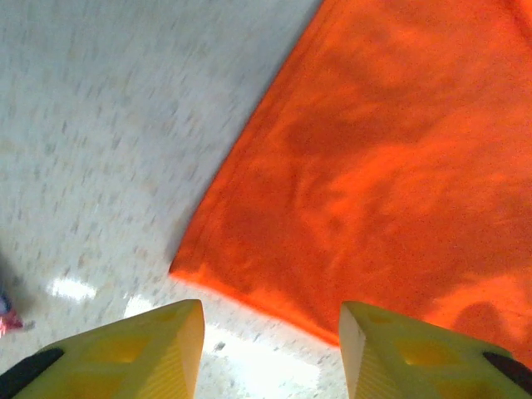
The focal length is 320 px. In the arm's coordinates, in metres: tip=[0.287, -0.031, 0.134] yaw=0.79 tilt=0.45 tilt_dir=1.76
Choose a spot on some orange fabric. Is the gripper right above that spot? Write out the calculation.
Orange fabric: pixel (371, 184)
Going straight down, the gripper lands at: (222, 234)
Gap right in the image ≈ 0.106 m
Gap up in the image ≈ 0.031 m
Image right, in the arm's axes = (cos(yaw), sin(yaw)) = (cos(0.79), sin(0.79)) = (0.704, 0.710)
Image up, in the arm's axes = (-sin(yaw), cos(yaw)) = (-0.710, 0.704)
Move = gap right · image right + gap up · image up = 0.106 · (0.704, 0.710) + 0.031 · (-0.710, 0.704) = (0.053, 0.097) m
New position = tip + move = (0.287, -0.031) + (0.053, 0.097) = (0.340, 0.066) m
Distance to move = √(0.053² + 0.097²) = 0.111 m
Lined up (within 0.02 m)? 0.111 ≥ 0.02, so no
